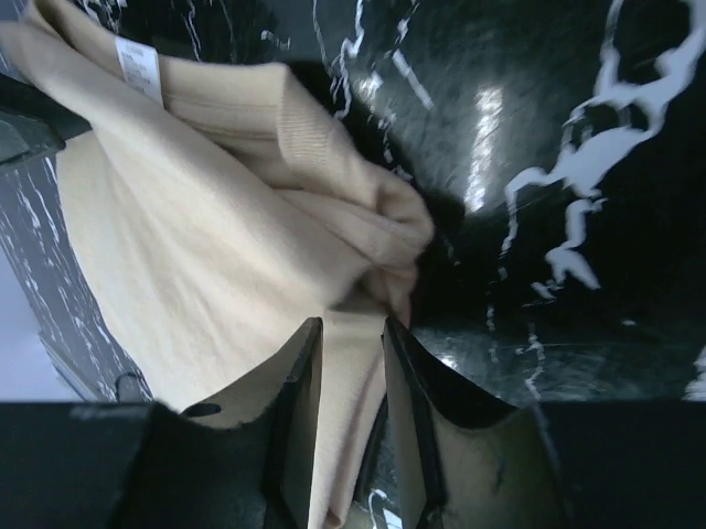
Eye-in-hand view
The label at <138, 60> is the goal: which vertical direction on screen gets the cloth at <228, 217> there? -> Up.
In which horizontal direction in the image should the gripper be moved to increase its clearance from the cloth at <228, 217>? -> Right.
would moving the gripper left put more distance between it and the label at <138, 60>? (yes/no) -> No.
